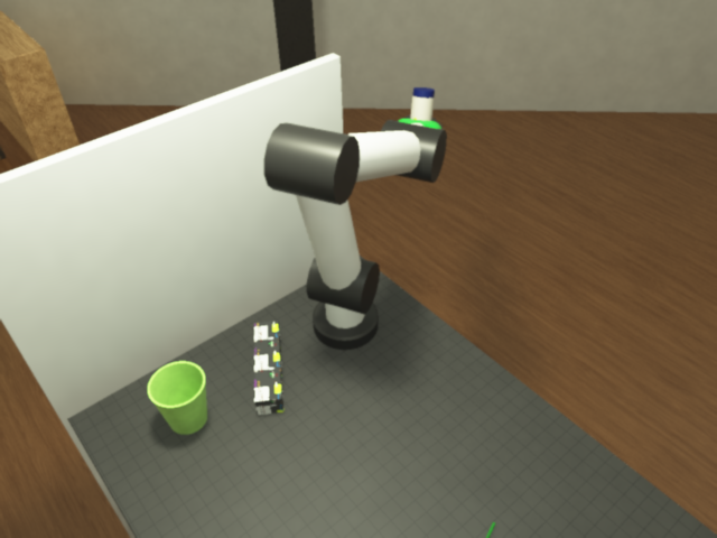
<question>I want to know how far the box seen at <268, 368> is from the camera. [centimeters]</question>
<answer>110.5</answer>
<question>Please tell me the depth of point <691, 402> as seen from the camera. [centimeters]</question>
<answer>195.5</answer>
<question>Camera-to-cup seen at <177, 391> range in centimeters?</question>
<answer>107.4</answer>
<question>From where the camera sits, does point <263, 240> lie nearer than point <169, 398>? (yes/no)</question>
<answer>No</answer>
